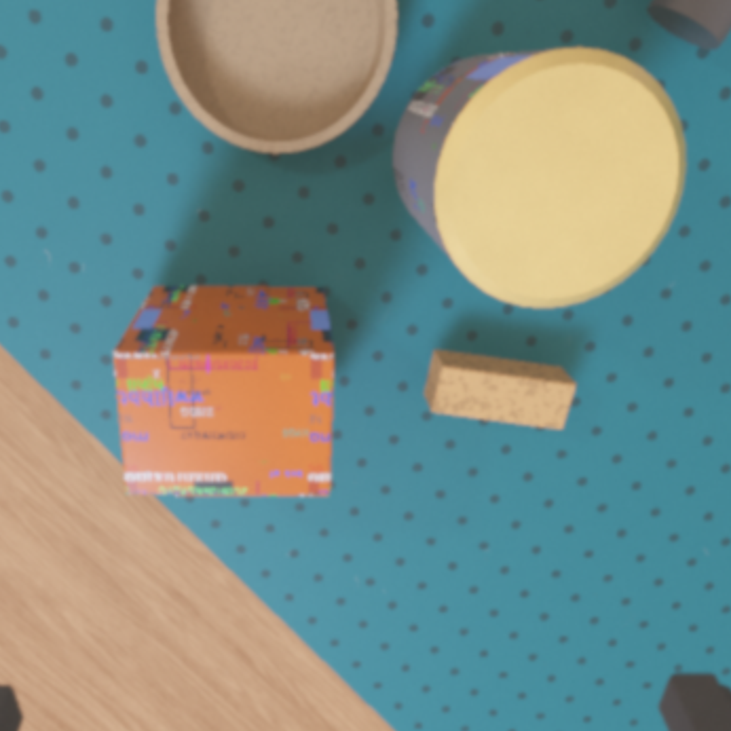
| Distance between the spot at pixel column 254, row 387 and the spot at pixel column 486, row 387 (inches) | 5 |
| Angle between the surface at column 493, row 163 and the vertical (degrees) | 90 |
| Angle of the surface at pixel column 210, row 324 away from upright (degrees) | 0 |
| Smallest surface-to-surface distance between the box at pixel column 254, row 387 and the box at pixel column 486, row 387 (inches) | 2 |
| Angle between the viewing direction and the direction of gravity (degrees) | 20 |
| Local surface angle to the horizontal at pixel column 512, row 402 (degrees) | 0 |
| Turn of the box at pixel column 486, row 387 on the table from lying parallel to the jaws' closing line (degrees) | 10 |
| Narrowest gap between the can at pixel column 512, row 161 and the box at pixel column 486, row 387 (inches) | 2 |
